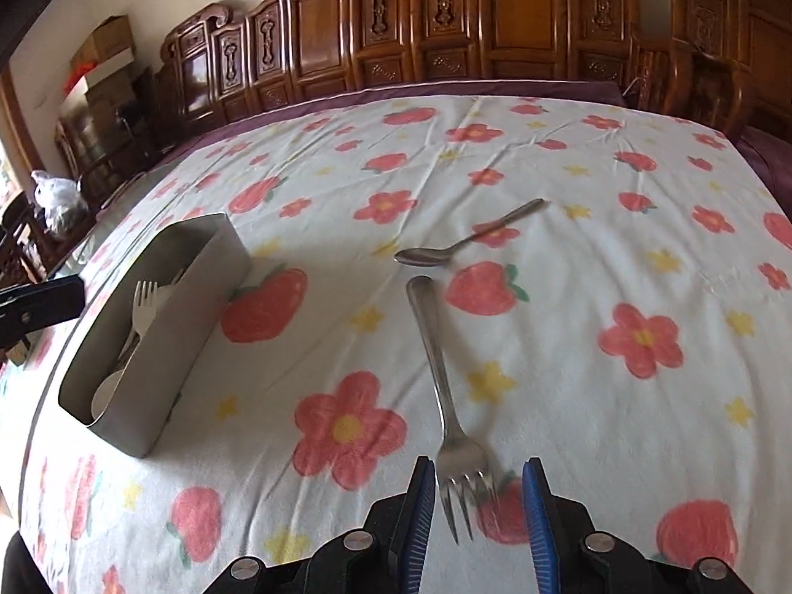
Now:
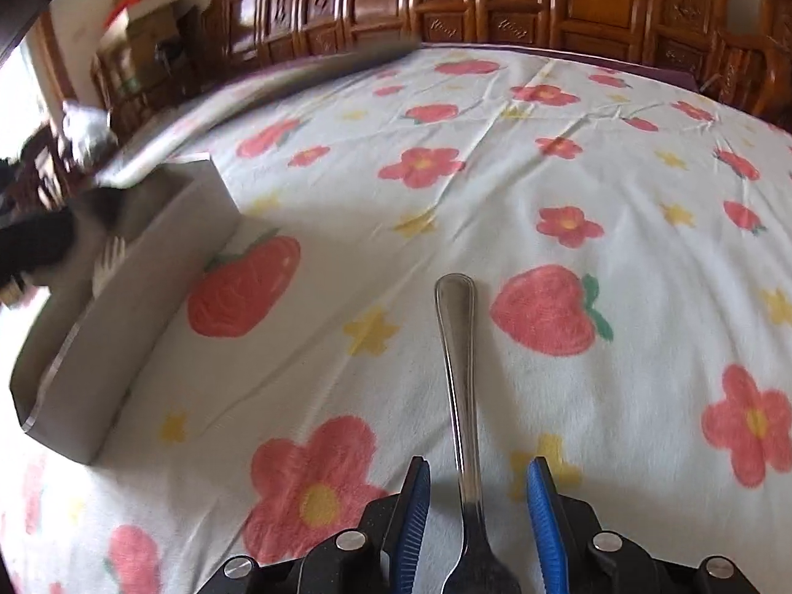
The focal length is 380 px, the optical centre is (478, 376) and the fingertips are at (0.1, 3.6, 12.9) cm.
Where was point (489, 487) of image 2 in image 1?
[457, 397]
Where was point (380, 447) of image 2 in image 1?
[383, 384]
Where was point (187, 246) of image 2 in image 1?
[217, 283]
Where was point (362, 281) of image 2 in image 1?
[356, 291]
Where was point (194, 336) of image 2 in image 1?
[232, 344]
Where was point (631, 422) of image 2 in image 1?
[546, 348]
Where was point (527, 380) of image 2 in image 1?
[473, 332]
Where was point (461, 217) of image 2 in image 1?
[418, 240]
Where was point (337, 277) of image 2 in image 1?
[337, 290]
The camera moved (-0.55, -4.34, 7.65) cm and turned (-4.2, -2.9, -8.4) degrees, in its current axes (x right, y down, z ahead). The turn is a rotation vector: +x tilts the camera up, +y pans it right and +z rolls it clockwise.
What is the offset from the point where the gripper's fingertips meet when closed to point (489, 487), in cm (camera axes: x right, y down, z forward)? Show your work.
In image 1: (457, 397)
Lens distortion: small
Corrected for the turn = (457, 397) rotated by (4.2, 2.9, 8.4) degrees = (475, 367)
Disparity in y = 367 - 487 = -120 px
Pixels from centre = 367 - 376 = -9 px
Depth = (focal length * move down - pixels from centre * move ahead) / disparity = (380 * (-4.34) - (-9) * 7.65) / (-120) = (-1649.2 - (-68.85)) / (-120) = -1580.35 / (-120) = 13.2 cm
Right of the camera = (x - centre x) * depth / focal length = (489 - 478) * 13.2 / 380 = 0.4 cm
Down from the camera = (y - centre y) * depth / focal length = (487 - 376) * 13.2 / 380 = 3.9 cm
From the fingertips = (right, down, depth) - fingertips = (0.4, 3.9, 13.2) - (0.1, 3.6, 12.9) = (0.3, 0.3, 0.3) cm
Between the fingers? yes
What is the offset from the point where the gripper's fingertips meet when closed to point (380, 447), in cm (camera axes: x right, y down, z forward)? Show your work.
In image 1: (383, 384)
Lens distortion: small
Corrected for the turn = (383, 384) rotated by (4.2, 2.9, 8.4) degrees = (405, 344)
Disparity in y = 344 - 447 = -103 px
Pixels from centre = 344 - 376 = -32 px
Depth = (focal length * move down - pixels from centre * move ahead) / disparity = (380 * (-4.34) - (-32) * 7.65) / (-103) = (-1649.2 - (-244.8)) / (-103) = -1404.4 / (-103) = 13.6 cm
Right of the camera ≈ -3.7 cm
Down from the camera ≈ 2.6 cm
From the fingertips = (right, down, depth) - fingertips = (-3.7, 2.6, 13.6) - (0.1, 3.6, 12.9) = (-3.8, -1.0, 0.7) cm
Between the fingers? maybe
